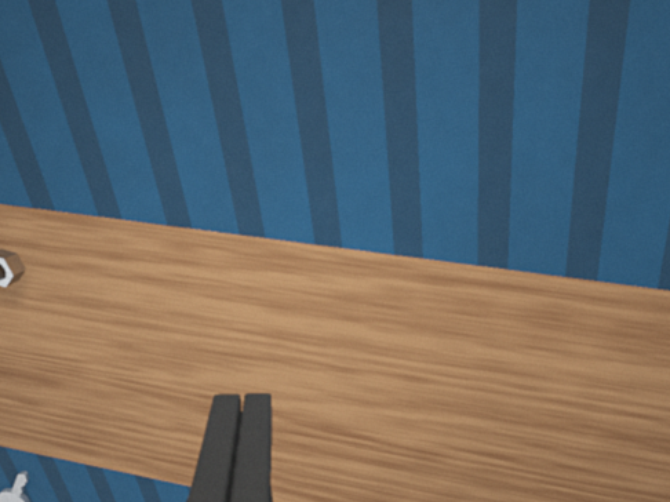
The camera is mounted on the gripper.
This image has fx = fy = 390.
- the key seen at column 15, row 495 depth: 29.3cm
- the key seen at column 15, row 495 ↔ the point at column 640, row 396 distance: 45.1cm
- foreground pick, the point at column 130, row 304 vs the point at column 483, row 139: the point at column 483, row 139
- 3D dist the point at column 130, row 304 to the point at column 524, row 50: 24.2cm
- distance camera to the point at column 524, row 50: 17.2cm
